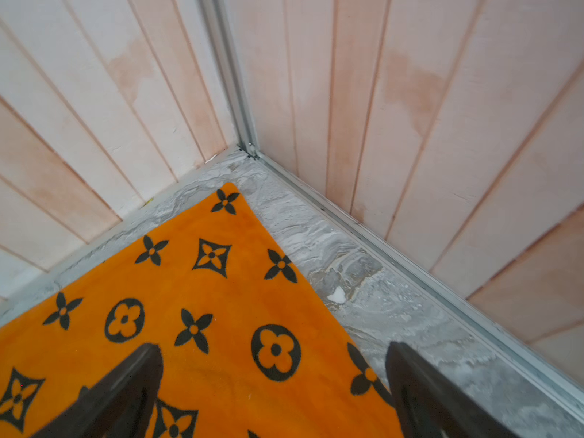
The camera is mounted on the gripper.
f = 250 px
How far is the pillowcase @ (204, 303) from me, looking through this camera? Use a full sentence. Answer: Measured from the camera, the pillowcase @ (204, 303) is 30.9 cm away.
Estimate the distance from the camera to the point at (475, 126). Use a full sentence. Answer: The point at (475, 126) is at a depth of 20.0 cm.
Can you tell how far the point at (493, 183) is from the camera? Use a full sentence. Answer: Seen from the camera, the point at (493, 183) lies at a depth of 21.5 cm.
